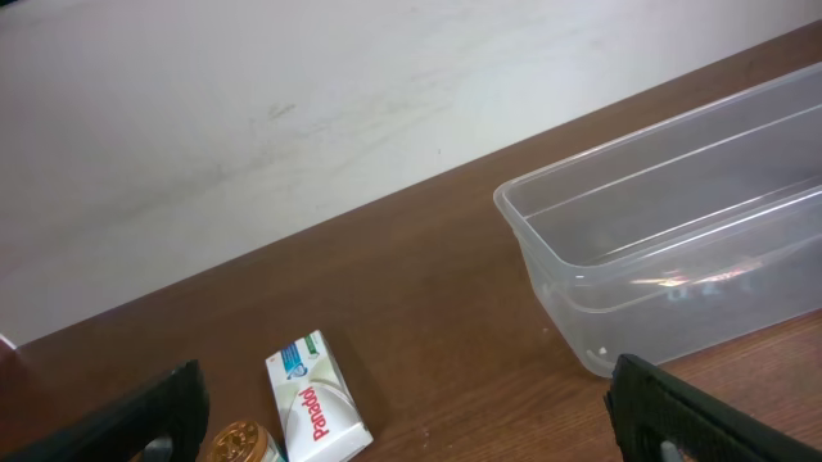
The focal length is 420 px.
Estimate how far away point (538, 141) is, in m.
0.62
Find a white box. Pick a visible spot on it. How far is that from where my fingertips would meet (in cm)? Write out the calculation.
Where the fingertips would meet: pixel (408, 379), depth ≈ 9.5 cm
White box: pixel (324, 427), depth ≈ 27.2 cm
Forward = object depth − fingertip depth = 27.2 − 9.5 = 17.7 cm
Right of the fingertips ≈ -5.7 cm
Down from the fingertips ≈ 9.4 cm
Distance = √(forward² + right² + down²) = √(17.7² + (-5.7)² + 9.4²) = 20.8 cm
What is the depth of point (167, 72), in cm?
52.2
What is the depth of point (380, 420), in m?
0.30
